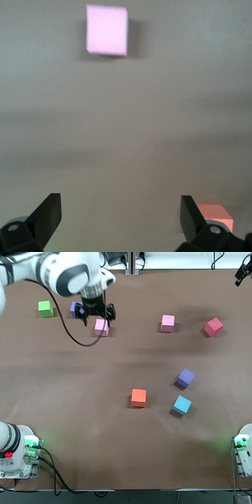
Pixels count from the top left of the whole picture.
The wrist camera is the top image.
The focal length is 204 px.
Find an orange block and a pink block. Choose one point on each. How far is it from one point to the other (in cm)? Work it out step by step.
Orange block: pixel (215, 215), depth ≈ 41.6 cm
Pink block: pixel (106, 30), depth ≈ 30.4 cm
Difference across the image ≈ 38.9 cm
Depth difference = 41.6 - 30.4 = 11.2 cm
Distance = sqrt(difference across the image^2 + depth difference^2) = sqrt(38.9^2 + 11.2^2) = 40.5 cm
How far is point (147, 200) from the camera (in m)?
0.451
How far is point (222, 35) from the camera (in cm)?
35.9
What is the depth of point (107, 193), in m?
0.447
